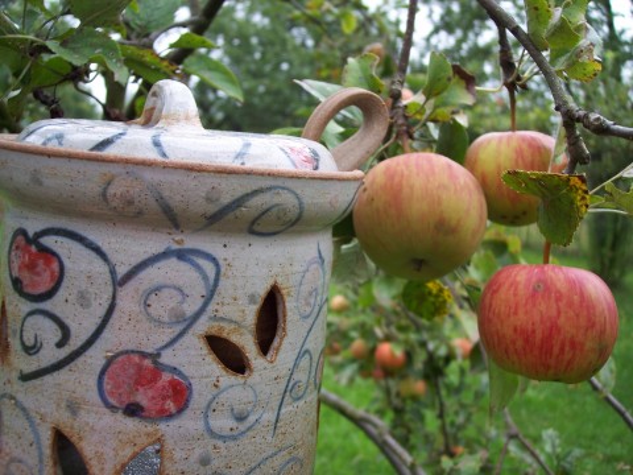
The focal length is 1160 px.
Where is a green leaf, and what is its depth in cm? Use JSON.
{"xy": [554, 201], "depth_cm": 57.3}
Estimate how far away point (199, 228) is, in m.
0.536
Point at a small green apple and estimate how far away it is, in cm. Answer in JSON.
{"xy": [511, 158], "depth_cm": 68.0}
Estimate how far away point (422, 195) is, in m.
0.657
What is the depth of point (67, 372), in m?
0.543
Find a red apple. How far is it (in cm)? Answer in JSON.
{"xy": [547, 322], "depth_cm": 58.9}
